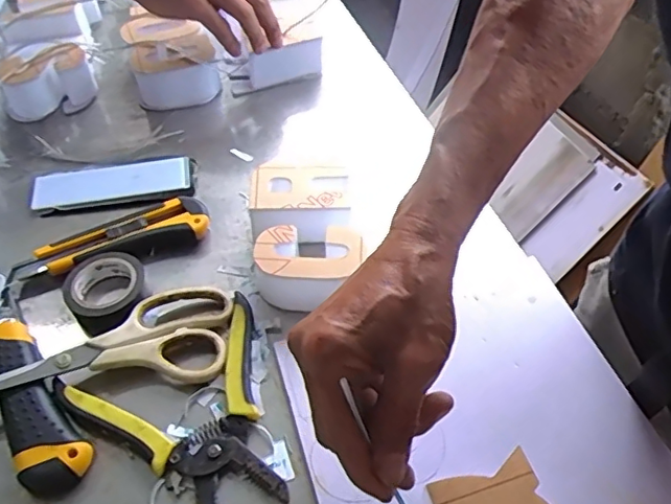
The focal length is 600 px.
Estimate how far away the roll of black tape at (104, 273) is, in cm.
45.7
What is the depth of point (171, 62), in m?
0.618
